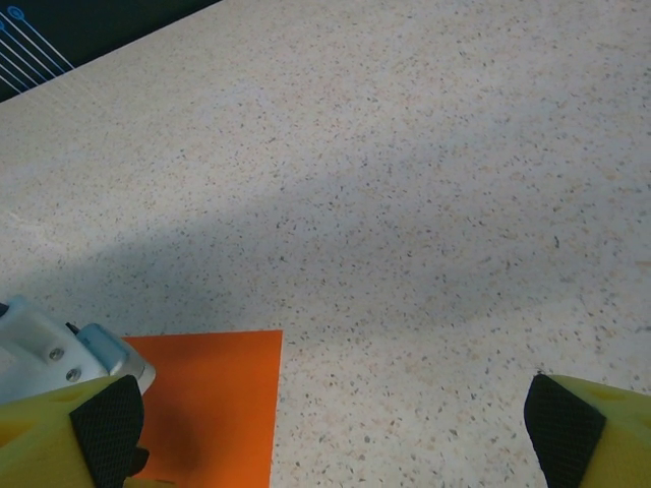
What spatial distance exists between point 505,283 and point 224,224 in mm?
231

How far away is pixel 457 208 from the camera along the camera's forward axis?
28.2 cm

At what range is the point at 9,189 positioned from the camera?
50.7 cm

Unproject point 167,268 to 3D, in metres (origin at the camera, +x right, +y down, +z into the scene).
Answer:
(-0.142, 0.018, 0.352)

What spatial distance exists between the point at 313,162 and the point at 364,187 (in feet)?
0.19

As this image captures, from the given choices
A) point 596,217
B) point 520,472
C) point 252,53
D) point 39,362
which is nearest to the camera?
point 39,362

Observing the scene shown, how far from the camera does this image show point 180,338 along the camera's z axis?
0.32m

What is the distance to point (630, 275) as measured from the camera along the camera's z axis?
227mm

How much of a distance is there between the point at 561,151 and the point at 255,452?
0.29 m

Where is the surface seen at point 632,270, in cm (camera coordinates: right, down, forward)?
(17.6, 1.3, 22.7)

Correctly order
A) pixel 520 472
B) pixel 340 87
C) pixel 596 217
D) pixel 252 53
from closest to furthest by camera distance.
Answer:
pixel 520 472 → pixel 596 217 → pixel 340 87 → pixel 252 53

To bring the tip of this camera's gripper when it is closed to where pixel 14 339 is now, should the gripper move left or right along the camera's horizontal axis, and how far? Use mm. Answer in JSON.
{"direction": "left", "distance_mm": 144}

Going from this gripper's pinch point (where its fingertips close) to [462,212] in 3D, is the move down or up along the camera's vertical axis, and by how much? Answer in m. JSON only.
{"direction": "up", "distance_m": 0.059}

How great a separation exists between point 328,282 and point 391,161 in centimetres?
11.1

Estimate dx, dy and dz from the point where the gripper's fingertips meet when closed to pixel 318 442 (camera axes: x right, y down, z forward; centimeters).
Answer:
(-0.6, 8.6, 15.3)

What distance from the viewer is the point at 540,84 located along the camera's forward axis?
0.992ft

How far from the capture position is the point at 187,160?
1.337 ft

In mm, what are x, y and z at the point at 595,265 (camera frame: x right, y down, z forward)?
(160, 11, 235)

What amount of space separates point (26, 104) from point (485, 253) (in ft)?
2.27

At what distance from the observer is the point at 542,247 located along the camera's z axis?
25.0 cm

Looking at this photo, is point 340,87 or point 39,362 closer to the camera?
point 39,362

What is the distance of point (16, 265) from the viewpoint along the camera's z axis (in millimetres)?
431

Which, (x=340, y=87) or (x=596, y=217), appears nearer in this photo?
(x=596, y=217)

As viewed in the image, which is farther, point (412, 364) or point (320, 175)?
point (320, 175)

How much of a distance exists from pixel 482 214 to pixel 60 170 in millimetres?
488

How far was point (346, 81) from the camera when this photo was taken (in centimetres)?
37.7

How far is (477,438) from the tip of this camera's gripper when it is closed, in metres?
0.17
